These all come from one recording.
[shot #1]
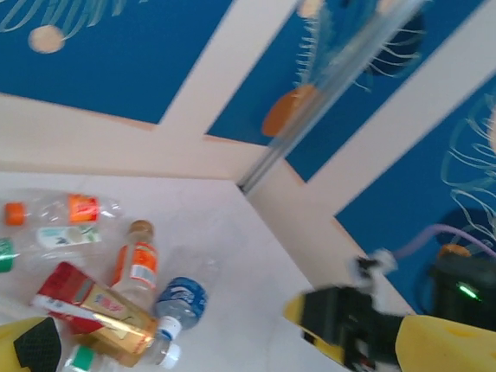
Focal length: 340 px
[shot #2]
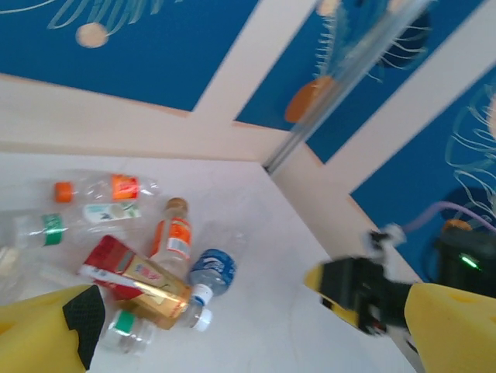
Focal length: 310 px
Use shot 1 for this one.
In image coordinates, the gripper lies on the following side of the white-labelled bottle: right.
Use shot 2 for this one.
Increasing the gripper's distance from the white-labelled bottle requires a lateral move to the right.
